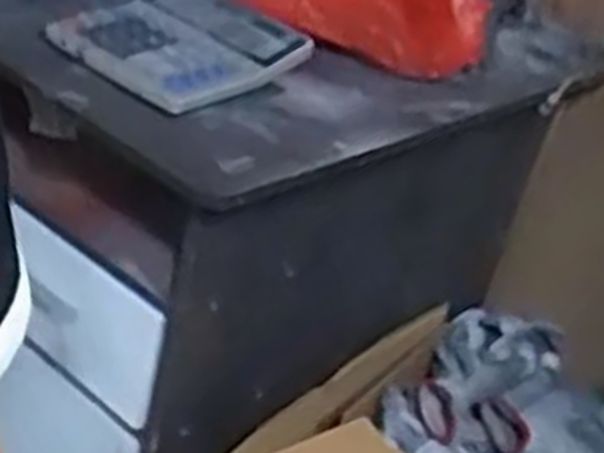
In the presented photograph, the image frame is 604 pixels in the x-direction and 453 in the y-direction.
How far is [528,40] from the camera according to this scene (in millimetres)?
1396

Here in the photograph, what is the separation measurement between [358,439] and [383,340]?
15.7cm

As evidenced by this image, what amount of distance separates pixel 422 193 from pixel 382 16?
0.644ft

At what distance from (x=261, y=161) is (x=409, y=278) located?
480 millimetres

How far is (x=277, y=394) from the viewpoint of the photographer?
121.1 cm

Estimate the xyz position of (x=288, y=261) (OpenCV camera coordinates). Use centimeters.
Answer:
(-1.3, 3.3, 113.6)

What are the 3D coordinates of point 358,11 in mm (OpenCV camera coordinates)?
(53, -211, 1220)

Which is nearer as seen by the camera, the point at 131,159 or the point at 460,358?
the point at 131,159

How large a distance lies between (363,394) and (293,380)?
4.69 inches

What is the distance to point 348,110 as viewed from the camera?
3.640 ft

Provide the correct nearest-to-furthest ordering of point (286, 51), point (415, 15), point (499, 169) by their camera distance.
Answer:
point (286, 51) → point (415, 15) → point (499, 169)

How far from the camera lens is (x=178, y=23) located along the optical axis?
1.105 metres

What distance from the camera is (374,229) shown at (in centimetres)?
124.2

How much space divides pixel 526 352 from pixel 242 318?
1.703ft

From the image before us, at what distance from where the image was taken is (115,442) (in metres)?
1.099

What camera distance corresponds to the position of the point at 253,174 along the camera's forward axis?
957 mm

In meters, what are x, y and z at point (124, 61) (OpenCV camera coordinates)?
(-0.152, -0.142, 1.037)

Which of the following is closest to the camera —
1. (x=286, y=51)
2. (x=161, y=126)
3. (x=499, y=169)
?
(x=161, y=126)

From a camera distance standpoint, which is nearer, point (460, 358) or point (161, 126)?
point (161, 126)

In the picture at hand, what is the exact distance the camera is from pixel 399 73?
118.5cm

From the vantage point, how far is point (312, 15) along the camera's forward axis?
3.990 ft

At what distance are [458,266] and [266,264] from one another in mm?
414
